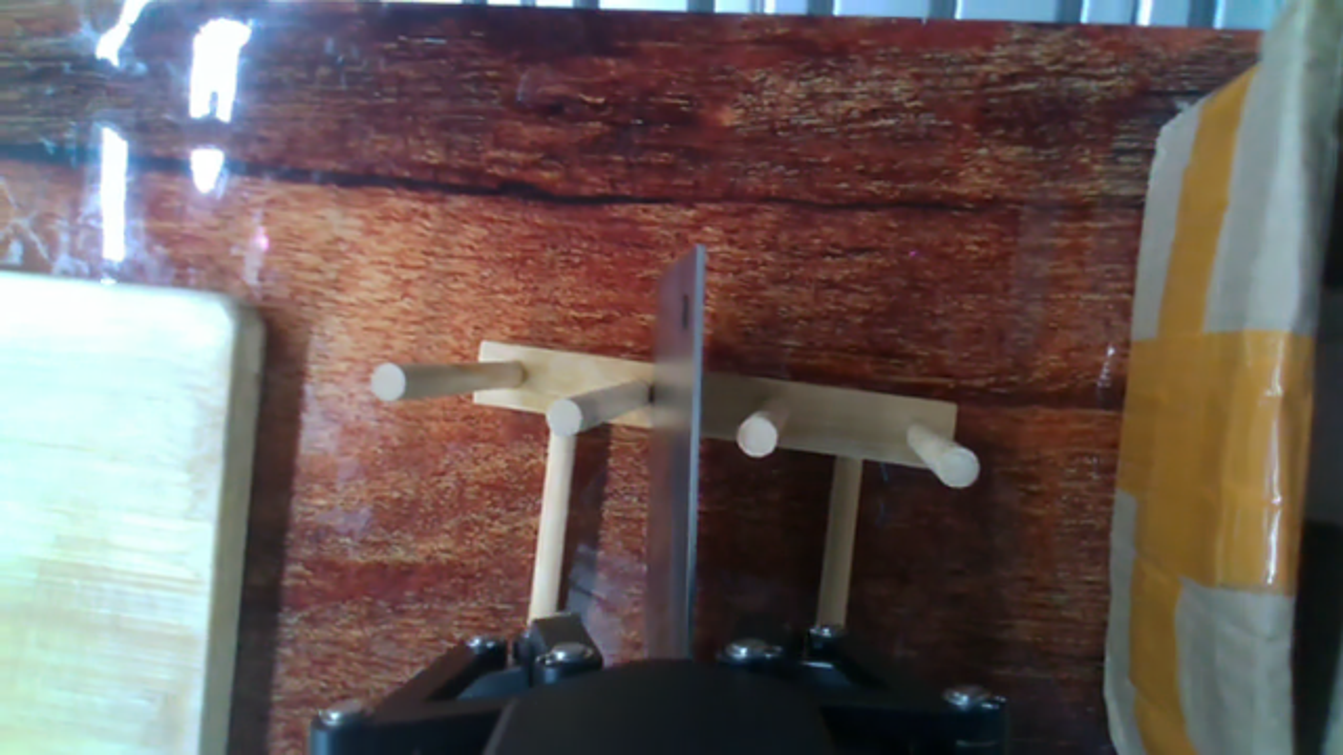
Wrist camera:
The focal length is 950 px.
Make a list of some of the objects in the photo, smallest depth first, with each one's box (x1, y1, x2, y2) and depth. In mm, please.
1. white and yellow striped box: [1106, 0, 1343, 755], 199 mm
2. wooden peg rack: [371, 342, 980, 625], 319 mm
3. wooden cutting board: [0, 273, 264, 755], 328 mm

